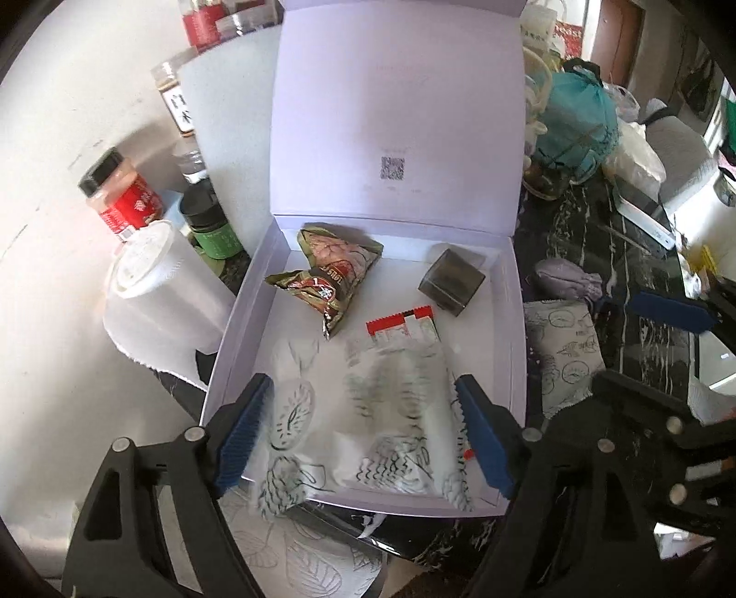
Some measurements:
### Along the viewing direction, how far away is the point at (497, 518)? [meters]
0.181 meters

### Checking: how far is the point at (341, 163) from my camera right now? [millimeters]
245 millimeters

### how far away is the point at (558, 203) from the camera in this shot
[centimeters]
34.7 centimeters

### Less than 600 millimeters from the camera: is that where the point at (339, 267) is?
Yes

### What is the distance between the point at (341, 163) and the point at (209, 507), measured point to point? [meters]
0.268 meters

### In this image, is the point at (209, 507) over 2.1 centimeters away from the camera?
Yes

